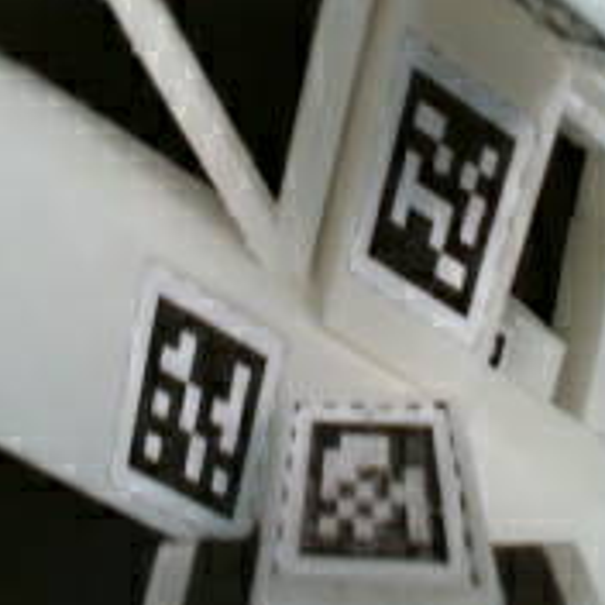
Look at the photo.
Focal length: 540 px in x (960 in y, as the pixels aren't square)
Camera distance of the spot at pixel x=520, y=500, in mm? 105 millimetres.
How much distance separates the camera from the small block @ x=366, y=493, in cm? 7.1 centimetres.
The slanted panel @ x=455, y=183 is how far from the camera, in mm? 93 millimetres.
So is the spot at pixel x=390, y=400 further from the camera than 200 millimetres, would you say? No.
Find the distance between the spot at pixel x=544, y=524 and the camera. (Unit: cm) 10.6 centimetres.
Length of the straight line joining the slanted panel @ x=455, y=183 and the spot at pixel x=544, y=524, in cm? 4.4 centimetres.
